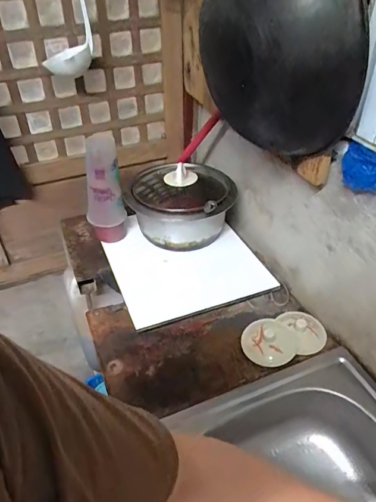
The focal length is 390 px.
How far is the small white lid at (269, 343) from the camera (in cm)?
68.1
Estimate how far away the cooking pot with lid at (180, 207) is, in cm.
86.0
